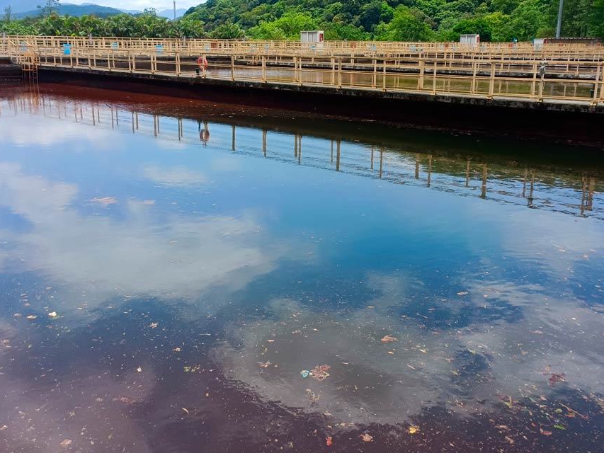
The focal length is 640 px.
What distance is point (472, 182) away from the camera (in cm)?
1356

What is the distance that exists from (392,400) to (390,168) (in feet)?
32.3

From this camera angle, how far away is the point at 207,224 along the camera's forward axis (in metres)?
10.5

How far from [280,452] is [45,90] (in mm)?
34516

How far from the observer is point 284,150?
684 inches

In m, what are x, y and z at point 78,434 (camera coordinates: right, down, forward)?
(-1.81, 1.68, 5.18)

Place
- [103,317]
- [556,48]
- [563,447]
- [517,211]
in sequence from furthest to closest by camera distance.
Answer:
[556,48] → [517,211] → [103,317] → [563,447]

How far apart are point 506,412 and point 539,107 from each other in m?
15.3

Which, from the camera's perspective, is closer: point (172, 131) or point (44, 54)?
point (172, 131)

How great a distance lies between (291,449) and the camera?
5008 mm

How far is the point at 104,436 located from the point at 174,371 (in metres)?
1.05

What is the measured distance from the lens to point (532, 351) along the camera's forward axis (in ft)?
21.1

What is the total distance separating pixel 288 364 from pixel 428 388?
1.36 metres

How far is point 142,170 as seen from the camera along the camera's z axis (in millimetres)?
14637

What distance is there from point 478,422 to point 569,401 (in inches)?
36.6

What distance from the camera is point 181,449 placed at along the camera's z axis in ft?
16.4

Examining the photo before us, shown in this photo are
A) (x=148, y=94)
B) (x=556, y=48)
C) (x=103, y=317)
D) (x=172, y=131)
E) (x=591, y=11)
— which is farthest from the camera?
(x=591, y=11)

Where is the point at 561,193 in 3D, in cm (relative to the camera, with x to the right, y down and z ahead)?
(519, -66, 1259)

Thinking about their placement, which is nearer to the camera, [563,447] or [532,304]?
[563,447]

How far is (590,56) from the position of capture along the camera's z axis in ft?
133

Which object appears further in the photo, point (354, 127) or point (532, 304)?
point (354, 127)

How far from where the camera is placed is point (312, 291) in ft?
25.8

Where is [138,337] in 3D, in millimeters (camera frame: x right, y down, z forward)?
(-1719, 1166, 6737)
